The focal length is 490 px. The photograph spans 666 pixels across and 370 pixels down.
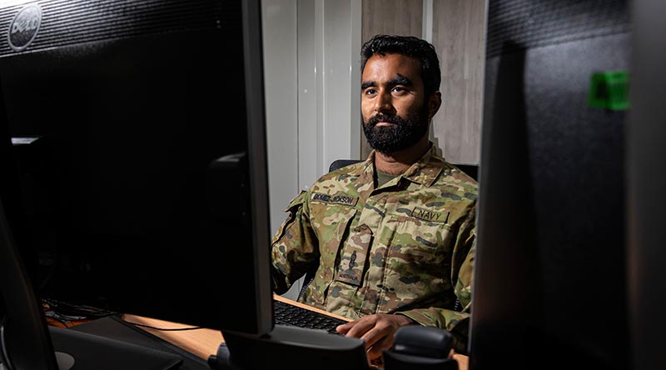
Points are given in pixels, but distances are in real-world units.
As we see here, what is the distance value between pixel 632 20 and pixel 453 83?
7.81ft

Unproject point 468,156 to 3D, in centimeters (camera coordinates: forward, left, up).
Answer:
(266, -73, 15)

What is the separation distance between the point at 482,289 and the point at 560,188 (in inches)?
5.0

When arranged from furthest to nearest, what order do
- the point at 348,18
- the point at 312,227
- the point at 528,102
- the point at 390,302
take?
the point at 348,18
the point at 312,227
the point at 390,302
the point at 528,102

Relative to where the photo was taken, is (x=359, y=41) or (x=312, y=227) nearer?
(x=312, y=227)

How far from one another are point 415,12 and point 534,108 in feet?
8.07

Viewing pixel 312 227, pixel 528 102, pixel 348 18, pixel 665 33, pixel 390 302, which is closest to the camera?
pixel 665 33

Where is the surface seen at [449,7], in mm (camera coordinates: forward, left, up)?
(2623, -622, 945)

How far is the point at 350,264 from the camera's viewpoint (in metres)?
1.36

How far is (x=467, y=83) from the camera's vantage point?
8.54 feet

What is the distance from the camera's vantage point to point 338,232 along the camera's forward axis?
4.67 feet

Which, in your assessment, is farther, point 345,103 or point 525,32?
point 345,103

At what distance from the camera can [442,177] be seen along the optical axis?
1.41 meters

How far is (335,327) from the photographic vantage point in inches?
37.4

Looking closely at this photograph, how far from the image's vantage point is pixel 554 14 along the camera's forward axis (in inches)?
15.9

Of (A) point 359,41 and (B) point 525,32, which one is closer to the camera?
(B) point 525,32

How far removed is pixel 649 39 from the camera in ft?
1.09

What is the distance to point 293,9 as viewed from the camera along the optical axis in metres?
2.54

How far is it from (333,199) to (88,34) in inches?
40.2

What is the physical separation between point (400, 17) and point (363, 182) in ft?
4.71

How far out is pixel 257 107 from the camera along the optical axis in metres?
0.48

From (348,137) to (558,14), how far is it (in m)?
2.12

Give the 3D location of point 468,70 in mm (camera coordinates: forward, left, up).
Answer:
(2598, -712, 603)
